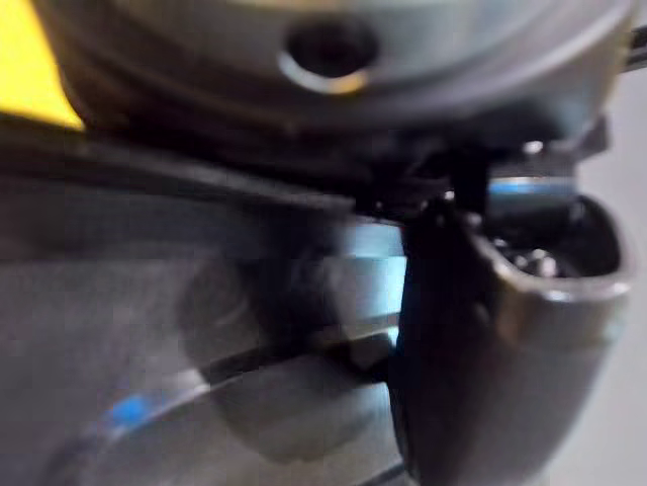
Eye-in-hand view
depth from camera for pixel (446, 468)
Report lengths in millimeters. 70 millimeters
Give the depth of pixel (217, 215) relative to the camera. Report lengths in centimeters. 7 centimeters
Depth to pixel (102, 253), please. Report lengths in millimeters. 71 millimeters
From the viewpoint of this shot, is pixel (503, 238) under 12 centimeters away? yes
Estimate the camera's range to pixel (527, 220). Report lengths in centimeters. 6 centimeters
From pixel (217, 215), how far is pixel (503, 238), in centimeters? 6 centimeters
